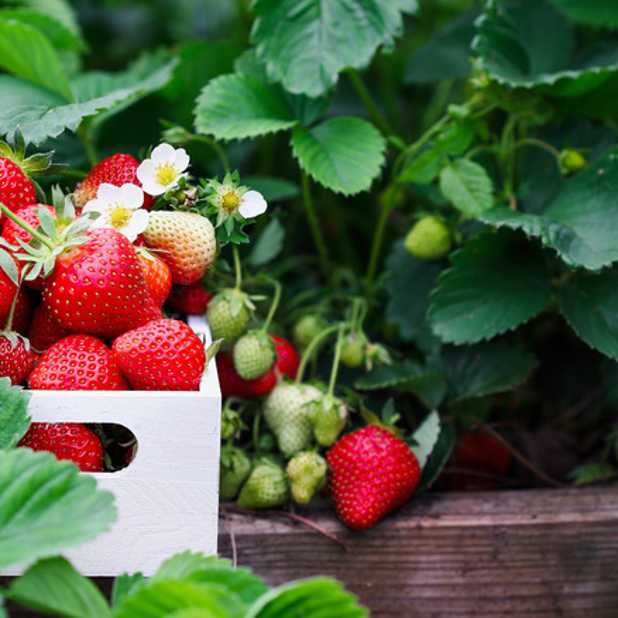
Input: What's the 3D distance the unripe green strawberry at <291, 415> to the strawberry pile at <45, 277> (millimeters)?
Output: Close to 136 mm.
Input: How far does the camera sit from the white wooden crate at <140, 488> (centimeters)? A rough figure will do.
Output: The camera is 43 cm from the white wooden crate at <140, 488>.
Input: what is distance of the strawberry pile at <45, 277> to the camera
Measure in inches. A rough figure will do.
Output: Maybe 17 in.
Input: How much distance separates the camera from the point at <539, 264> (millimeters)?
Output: That's 552 mm.
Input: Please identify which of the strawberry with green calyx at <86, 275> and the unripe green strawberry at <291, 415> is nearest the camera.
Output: Should be the strawberry with green calyx.
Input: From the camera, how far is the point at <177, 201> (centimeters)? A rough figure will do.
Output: It's 47 cm away.
